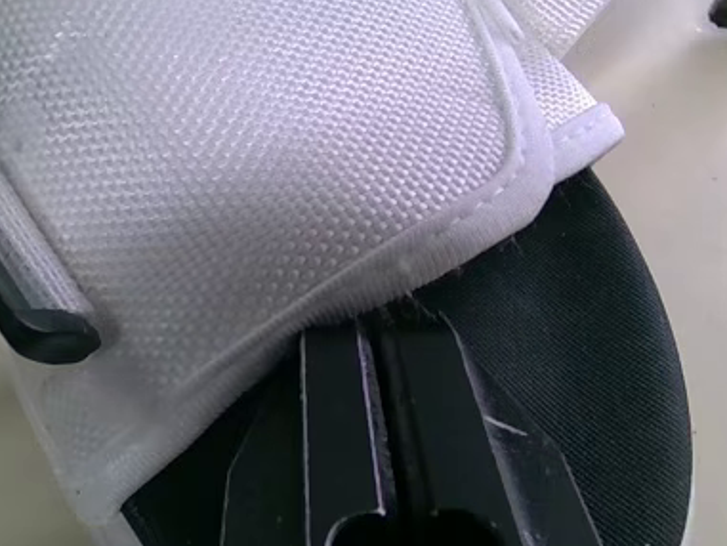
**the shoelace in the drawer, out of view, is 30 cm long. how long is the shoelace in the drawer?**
the shoelace in the drawer is 30 cm long.

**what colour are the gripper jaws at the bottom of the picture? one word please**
black

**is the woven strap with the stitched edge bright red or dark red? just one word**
white

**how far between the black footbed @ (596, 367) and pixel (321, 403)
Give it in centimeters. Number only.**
5.1

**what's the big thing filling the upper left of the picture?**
it's a piece of woven fabric with a stitched, bound edge, maybe a strap.

